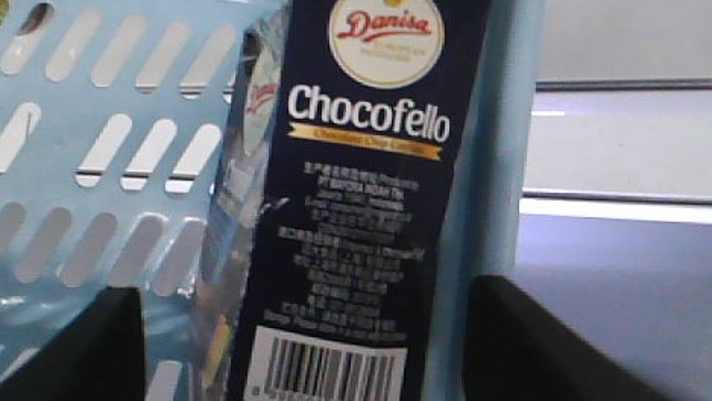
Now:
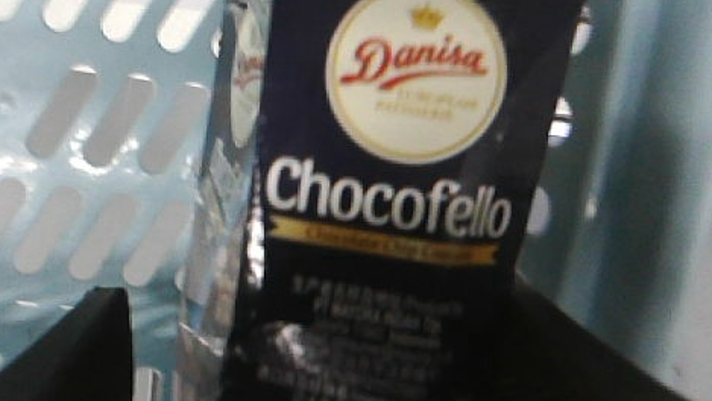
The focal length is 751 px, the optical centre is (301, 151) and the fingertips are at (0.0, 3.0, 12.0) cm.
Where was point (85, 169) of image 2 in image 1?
[121, 197]
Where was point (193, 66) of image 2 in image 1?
[208, 111]
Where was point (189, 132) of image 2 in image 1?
[203, 160]
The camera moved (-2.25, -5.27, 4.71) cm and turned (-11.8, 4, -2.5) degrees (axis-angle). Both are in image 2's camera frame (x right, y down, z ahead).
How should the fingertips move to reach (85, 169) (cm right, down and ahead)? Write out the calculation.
In image 1: (121, 197)
Lens distortion: small
Without the rotation = (121, 197) rotated by (11.8, -4, 2.5) degrees = (64, 32)
Disparity in y = 32 - 169 = -137 px
Pixels from centre = 32 - 151 = -119 px
Depth = (focal length * move down - pixels from centre * move ahead) / disparity = (751 * (-5.27) - (-119) * 4.71) / (-137) = (-3957.77 - (-560.49)) / (-137) = -3397.28 / (-137) = 24.8 cm
Right of the camera = (x - centre x) * depth / focal length = (85 - 301) * 24.8 / 751 = -7.1 cm
Down from the camera = (y - centre y) * depth / focal length = (169 - 151) * 24.8 / 751 = 0.6 cm
From the fingertips = (right, down, depth) - fingertips = (-7.1, 0.6, 24.8) - (0.0, 3.0, 12.0) = (-7.1, -2.4, 12.8) cm
Between the fingers? no
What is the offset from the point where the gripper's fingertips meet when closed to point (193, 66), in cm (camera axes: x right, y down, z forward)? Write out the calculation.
In image 1: (208, 111)
Lens distortion: small
Without the rotation = (208, 111) rotated by (11.8, -4, 2.5) degrees = (155, -55)
Disparity in y = -55 - 66 = -121 px
Pixels from centre = -55 - 151 = -206 px
Depth = (focal length * move down - pixels from centre * move ahead) / disparity = (751 * (-5.27) - (-206) * 4.71) / (-121) = (-3957.77 - (-970.26)) / (-121) = -2987.51 / (-121) = 24.7 cm
Right of the camera = (x - centre x) * depth / focal length = (193 - 301) * 24.7 / 751 = -3.6 cm
Down from the camera = (y - centre y) * depth / focal length = (66 - 151) * 24.7 / 751 = -2.8 cm
From the fingertips = (right, down, depth) - fingertips = (-3.6, -2.8, 24.7) - (0.0, 3.0, 12.0) = (-3.6, -5.8, 12.7) cm
Between the fingers? no
